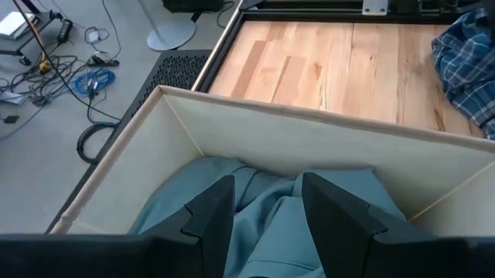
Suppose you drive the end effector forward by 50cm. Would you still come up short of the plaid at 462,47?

No.

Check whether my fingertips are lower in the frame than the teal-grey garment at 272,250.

No.

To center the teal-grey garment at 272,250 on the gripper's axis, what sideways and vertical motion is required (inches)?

The gripper should go 0.3in right and 3.7in down.

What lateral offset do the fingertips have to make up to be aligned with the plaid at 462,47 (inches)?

11.9in right, roughly.

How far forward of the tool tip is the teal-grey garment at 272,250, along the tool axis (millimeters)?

About 60mm.

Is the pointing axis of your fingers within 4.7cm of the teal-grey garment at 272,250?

No.

